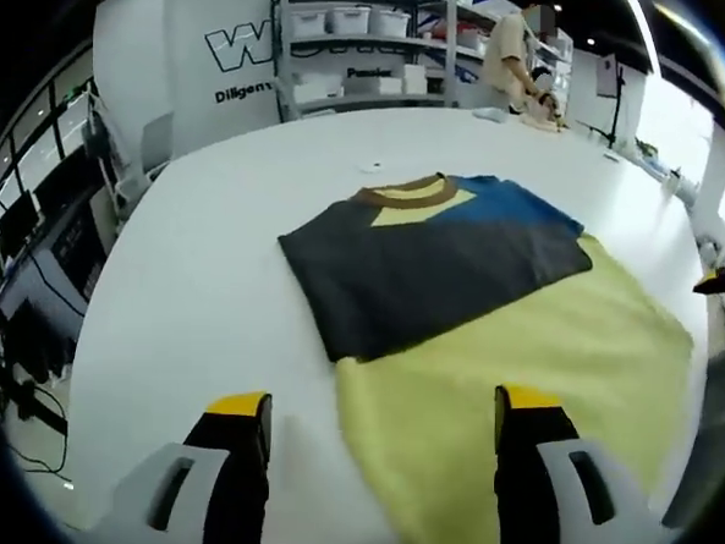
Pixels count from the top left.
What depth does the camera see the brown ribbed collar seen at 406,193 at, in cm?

Along the camera's viewing axis, the brown ribbed collar seen at 406,193 is 30.9 cm out.

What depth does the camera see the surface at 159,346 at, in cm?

Along the camera's viewing axis, the surface at 159,346 is 16.7 cm out.

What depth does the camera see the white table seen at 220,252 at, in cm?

Along the camera's viewing axis, the white table seen at 220,252 is 25.2 cm out.

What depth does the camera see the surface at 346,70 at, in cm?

Along the camera's viewing axis, the surface at 346,70 is 200.0 cm out.

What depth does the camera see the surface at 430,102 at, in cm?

Along the camera's viewing axis, the surface at 430,102 is 230.6 cm out.

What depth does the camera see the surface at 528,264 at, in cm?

Along the camera's viewing axis, the surface at 528,264 is 20.9 cm out.

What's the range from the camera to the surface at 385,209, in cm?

The depth of the surface at 385,209 is 28.3 cm.

